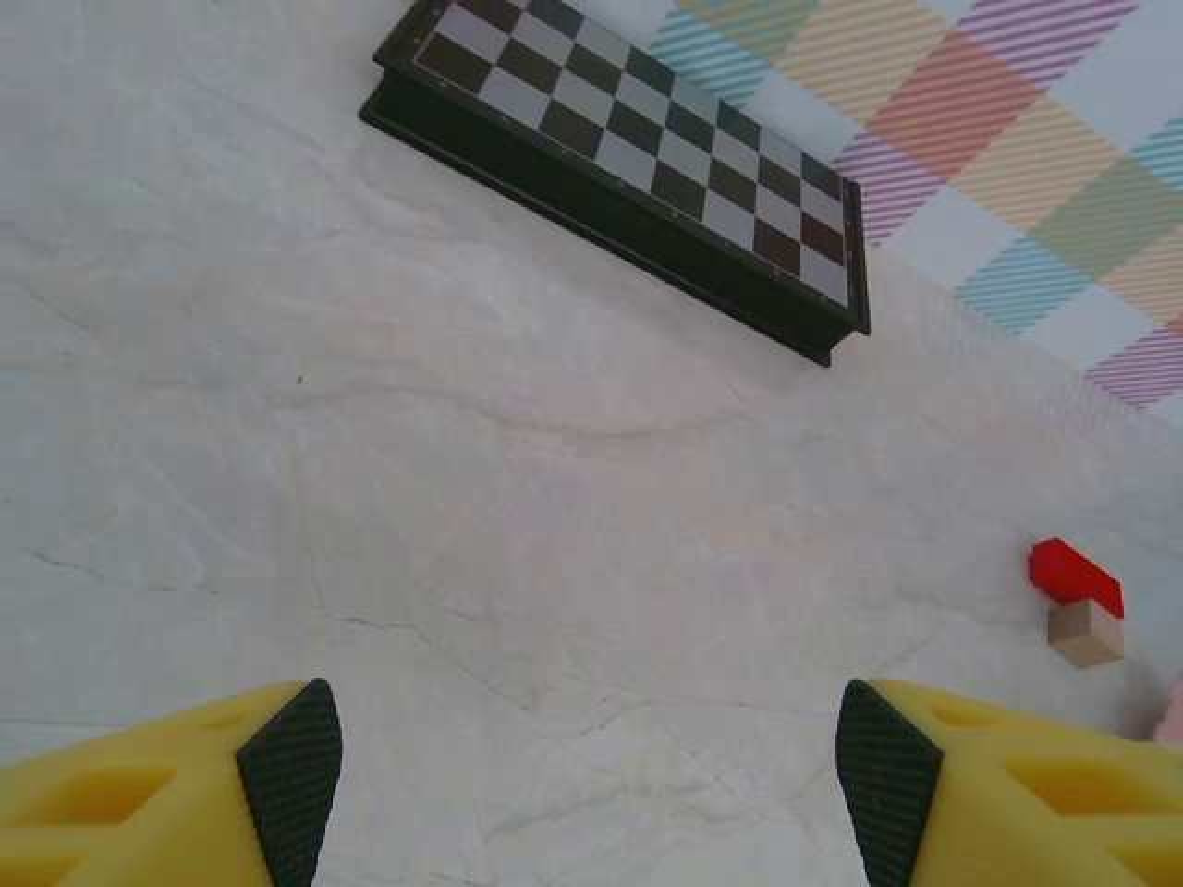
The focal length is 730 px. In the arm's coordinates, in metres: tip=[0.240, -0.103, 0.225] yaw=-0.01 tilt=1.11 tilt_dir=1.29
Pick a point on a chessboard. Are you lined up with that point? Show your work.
Chessboard: at (520, 93)
Spot straight below the gripper: (297, 849)
Offset right in the image ≈ 0.043 m
Offset up in the image ≈ 0.408 m
Image right, in the arm's axes = (cos(yaw), sin(yaw)) = (cos(-0.01), sin(-0.01)) = (1.000, -0.010)
Image up, in the arm's axes = (-sin(yaw), cos(yaw)) = (0.010, 1.000)
Move = offset right * image right + offset up * image up = 0.043 * (1.000, -0.010) + 0.408 * (0.010, 1.000) = (0.047, 0.408) m
Goal = tip + move = (0.240, -0.103) + (0.047, 0.408) = (0.287, 0.305) m
Length of the move = sqrt(0.047^2 + 0.408^2) = 0.411 m
Lined up (within 0.02 m)? 0.411 >= 0.02, so no
